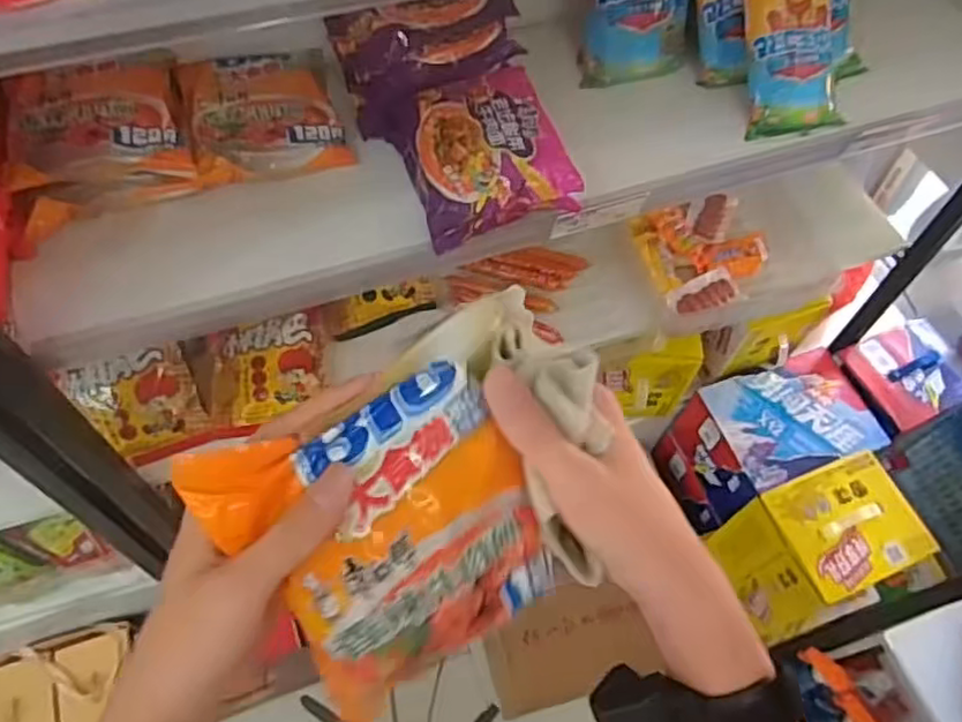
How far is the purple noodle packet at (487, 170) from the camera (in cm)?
73.2
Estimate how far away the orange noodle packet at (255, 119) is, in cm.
78.1
